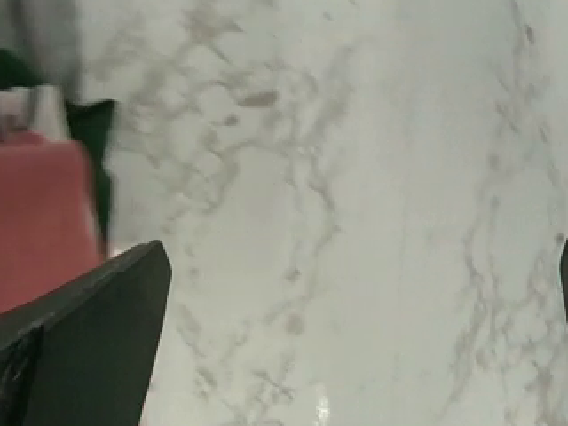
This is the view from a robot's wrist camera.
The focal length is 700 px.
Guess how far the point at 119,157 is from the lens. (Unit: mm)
366 millimeters
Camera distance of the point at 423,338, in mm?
471 millimeters
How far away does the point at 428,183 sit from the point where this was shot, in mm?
467 millimeters
